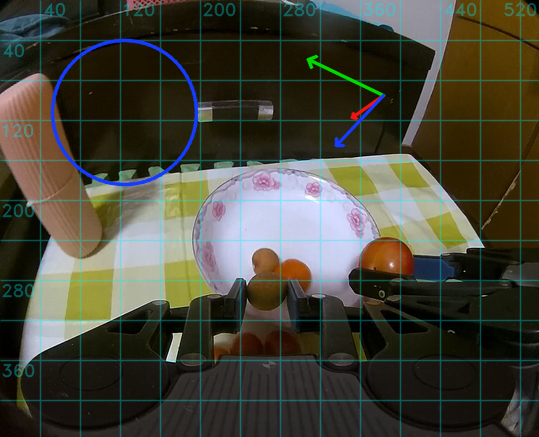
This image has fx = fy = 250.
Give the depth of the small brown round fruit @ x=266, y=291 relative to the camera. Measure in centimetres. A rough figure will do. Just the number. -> 14
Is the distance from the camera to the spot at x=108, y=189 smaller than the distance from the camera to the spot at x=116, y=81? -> nope
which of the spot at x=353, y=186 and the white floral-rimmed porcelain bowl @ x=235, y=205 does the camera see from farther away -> spot at x=353, y=186
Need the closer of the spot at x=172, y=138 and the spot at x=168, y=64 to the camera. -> spot at x=168, y=64
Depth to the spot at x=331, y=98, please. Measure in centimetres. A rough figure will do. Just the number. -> 29
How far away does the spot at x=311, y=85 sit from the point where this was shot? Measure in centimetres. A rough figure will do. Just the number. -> 27
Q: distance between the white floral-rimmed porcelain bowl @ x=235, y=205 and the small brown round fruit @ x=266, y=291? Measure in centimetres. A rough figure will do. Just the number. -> 14
